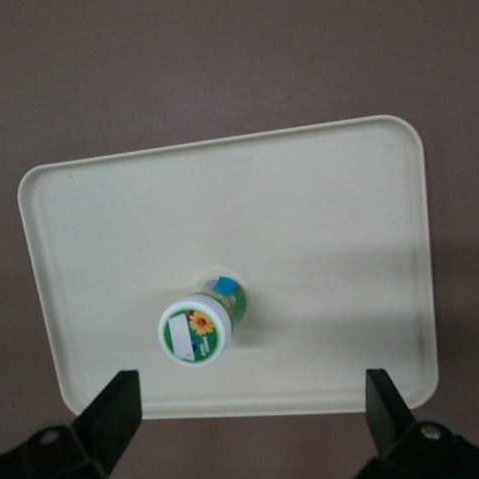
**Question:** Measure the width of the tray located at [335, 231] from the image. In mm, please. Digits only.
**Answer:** 275

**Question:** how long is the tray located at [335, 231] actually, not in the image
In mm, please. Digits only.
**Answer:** 388

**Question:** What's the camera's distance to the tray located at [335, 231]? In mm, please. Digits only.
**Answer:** 350

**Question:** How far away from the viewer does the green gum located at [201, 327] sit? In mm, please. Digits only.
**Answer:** 292

